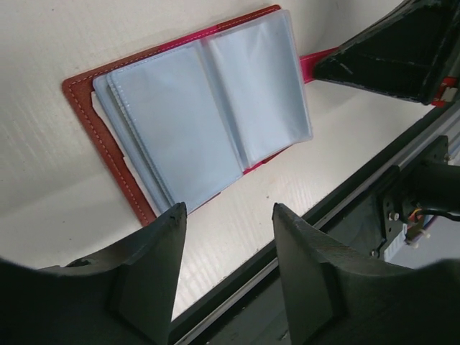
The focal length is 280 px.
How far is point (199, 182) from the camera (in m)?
0.184
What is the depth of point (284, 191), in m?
0.249
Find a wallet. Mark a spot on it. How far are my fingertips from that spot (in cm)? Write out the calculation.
Where the fingertips would meet: at (228, 209), depth ≈ 14.9 cm
Wallet: at (202, 107), depth ≈ 17.5 cm
Forward = object depth − fingertip depth = 17.5 − 14.9 = 2.6 cm
Right of the fingertips ≈ -1.7 cm
Down from the fingertips ≈ -6.0 cm
Total distance = √(forward² + right² + down²) = √(2.6² + (-1.7)² + (-6.0)²) = 6.8 cm
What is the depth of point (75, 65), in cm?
14.1
